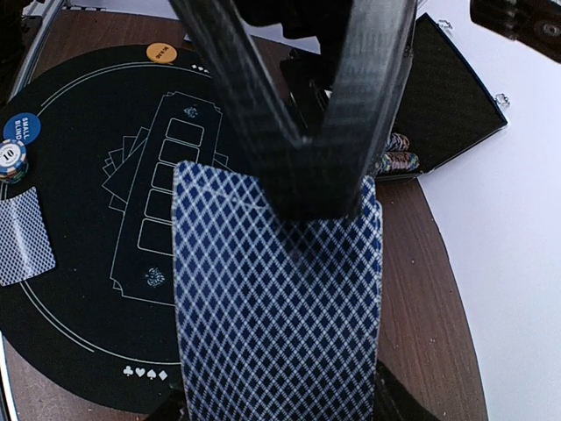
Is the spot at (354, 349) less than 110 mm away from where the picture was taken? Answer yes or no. yes
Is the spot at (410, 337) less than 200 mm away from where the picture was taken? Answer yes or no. no
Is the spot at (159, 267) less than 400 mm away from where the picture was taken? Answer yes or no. yes
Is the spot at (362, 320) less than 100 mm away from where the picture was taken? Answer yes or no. yes
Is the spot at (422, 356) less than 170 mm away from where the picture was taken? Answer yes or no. no
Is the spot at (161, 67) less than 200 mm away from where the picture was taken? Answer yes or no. no
